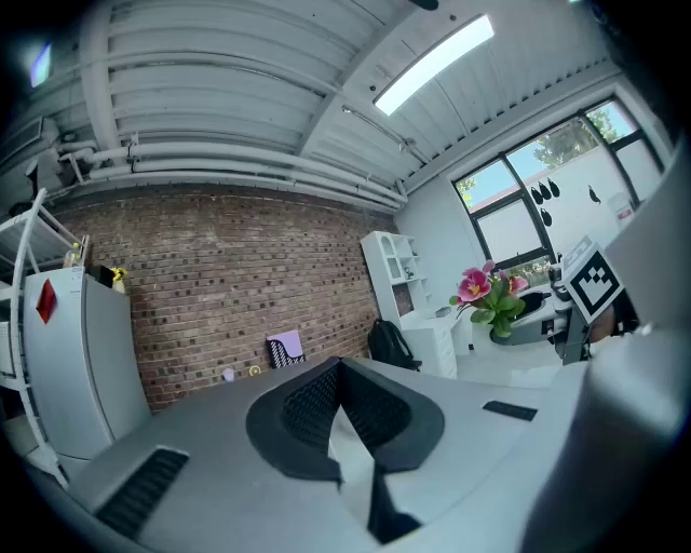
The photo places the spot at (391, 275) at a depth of 5.9 feet.
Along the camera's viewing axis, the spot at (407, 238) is 7.6 feet out.
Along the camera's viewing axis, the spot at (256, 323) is 3.8 feet out.
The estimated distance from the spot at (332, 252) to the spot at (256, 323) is 3.5 feet.
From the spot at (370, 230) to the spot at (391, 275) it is 3.0 feet.
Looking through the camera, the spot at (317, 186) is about 5.7 feet away.
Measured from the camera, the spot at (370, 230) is 7.8 feet away.
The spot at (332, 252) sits 5.9 feet from the camera.
